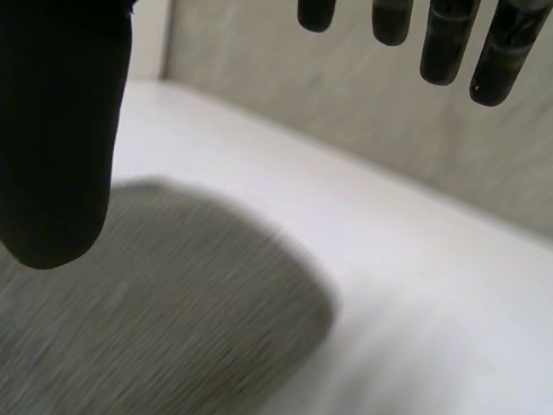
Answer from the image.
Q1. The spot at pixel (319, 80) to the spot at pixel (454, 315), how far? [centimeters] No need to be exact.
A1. About 46 centimeters.

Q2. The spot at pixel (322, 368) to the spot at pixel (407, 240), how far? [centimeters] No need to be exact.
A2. About 24 centimeters.

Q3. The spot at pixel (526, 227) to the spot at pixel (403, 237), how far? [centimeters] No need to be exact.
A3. About 21 centimeters.

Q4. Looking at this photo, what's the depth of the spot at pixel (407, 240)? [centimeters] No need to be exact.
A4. It's about 50 centimeters away.

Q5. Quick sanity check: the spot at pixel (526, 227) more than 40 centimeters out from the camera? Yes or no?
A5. yes

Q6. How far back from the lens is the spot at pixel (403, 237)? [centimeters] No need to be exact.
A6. Around 50 centimeters.

